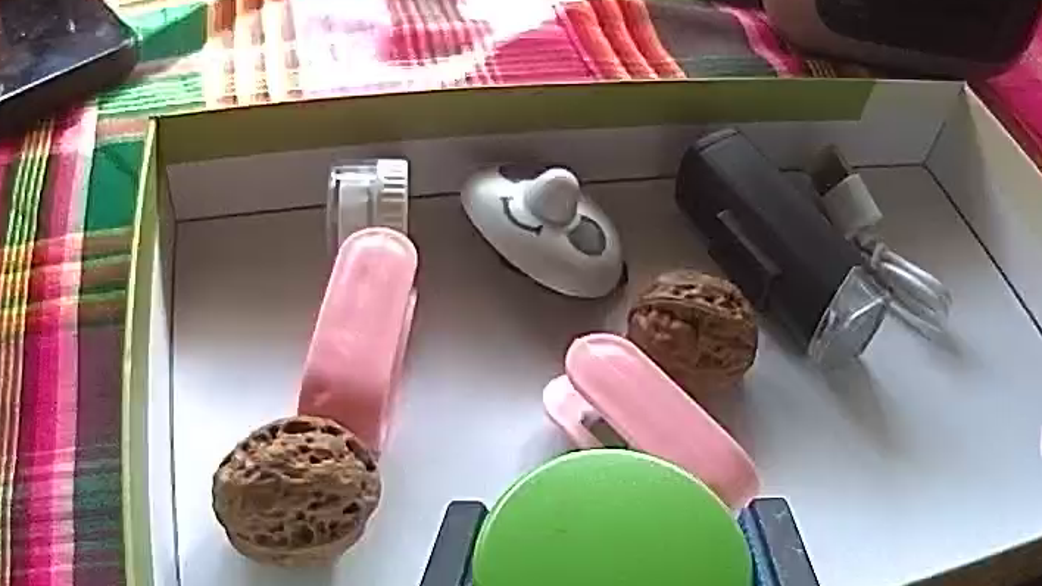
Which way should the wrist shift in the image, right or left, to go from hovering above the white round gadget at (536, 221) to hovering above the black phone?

left

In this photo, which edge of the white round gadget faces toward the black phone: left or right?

left

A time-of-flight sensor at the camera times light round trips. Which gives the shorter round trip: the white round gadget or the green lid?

the green lid

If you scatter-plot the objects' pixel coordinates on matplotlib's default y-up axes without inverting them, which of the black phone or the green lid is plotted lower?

the black phone

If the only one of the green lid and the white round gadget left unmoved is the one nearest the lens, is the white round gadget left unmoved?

no

